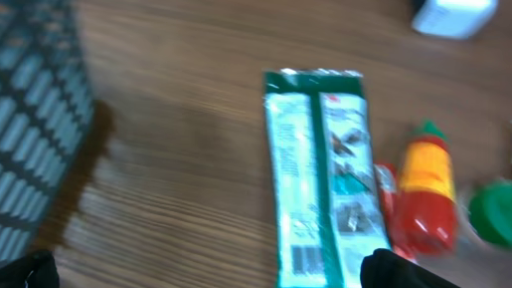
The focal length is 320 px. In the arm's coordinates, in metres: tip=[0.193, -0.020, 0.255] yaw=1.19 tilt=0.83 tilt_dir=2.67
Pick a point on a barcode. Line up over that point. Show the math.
Barcode: pixel (305, 254)
Spot straight below the gripper: (186, 275)
Error right in the image ≈ 0.128 m
Error up in the image ≈ 0.023 m
Image right, in the arm's axes = (cos(yaw), sin(yaw)) = (cos(1.19), sin(1.19)) = (0.372, 0.928)
Image up, in the arm's axes = (-sin(yaw), cos(yaw)) = (-0.928, 0.372)
Move = error right * image right + error up * image up = 0.128 * (0.372, 0.928) + 0.023 * (-0.928, 0.372) = (0.026, 0.127) m
Target = tip + move = (0.193, -0.020) + (0.026, 0.127) = (0.219, 0.107) m
Distance to move = sqrt(0.026^2 + 0.127^2) = 0.130 m
Lined up to begin with (within 0.02 m)? 0.130 >= 0.02, so no
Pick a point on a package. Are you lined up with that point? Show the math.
Package: pixel (331, 232)
Spot straight below the gripper: (186, 275)
Error right in the image ≈ 0.160 m
Error up in the image ≈ 0.047 m
Image right, in the arm's axes = (cos(yaw), sin(yaw)) = (cos(1.19), sin(1.19)) = (0.372, 0.928)
Image up, in the arm's axes = (-sin(yaw), cos(yaw)) = (-0.928, 0.372)
Move = error right * image right + error up * image up = 0.160 * (0.372, 0.928) + 0.047 * (-0.928, 0.372) = (0.016, 0.166) m
Target = tip + move = (0.193, -0.020) + (0.016, 0.166) = (0.209, 0.146) m
Distance to move = sqrt(0.016^2 + 0.166^2) = 0.167 m
Lined up (within 0.02 m)? 0.167 >= 0.02, so no
